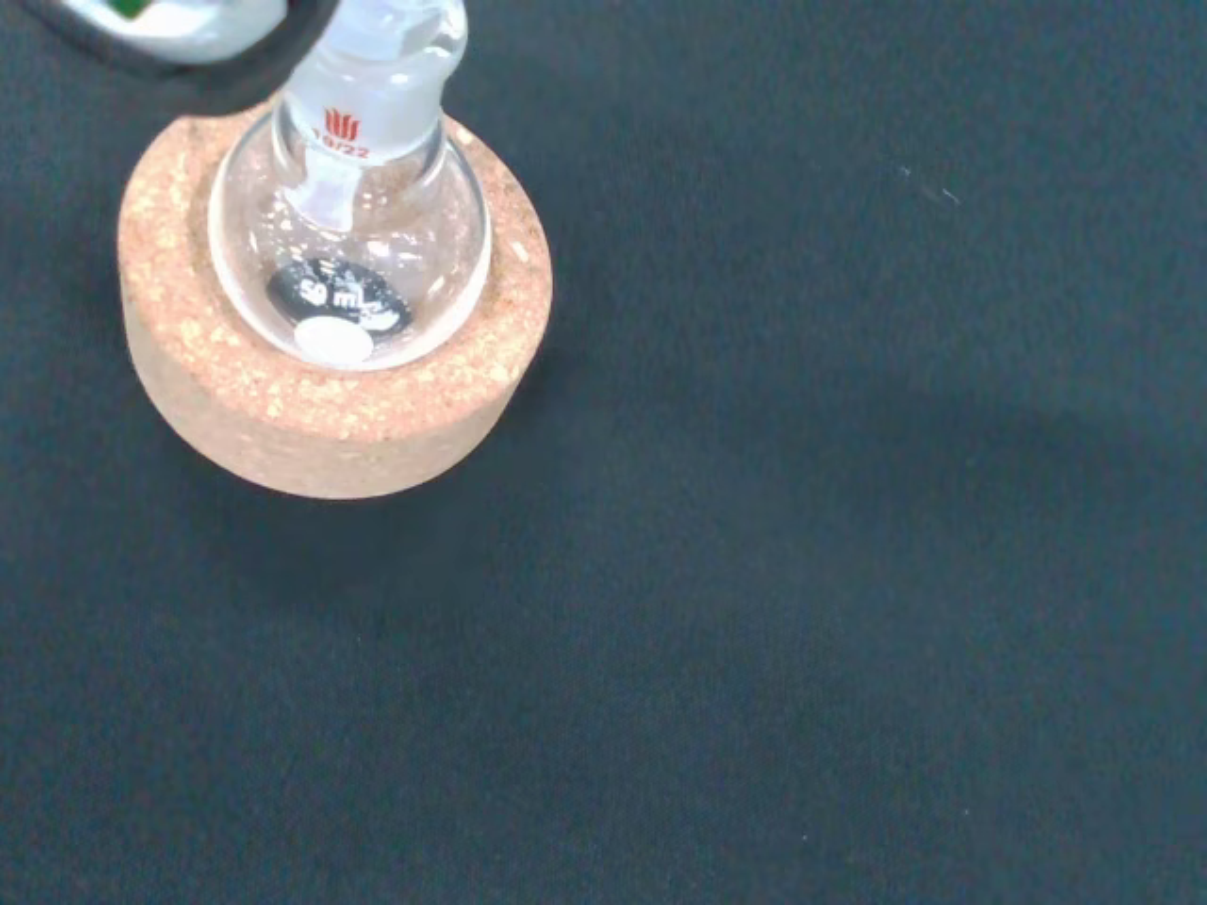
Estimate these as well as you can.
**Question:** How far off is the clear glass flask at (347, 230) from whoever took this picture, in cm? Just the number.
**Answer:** 19.5

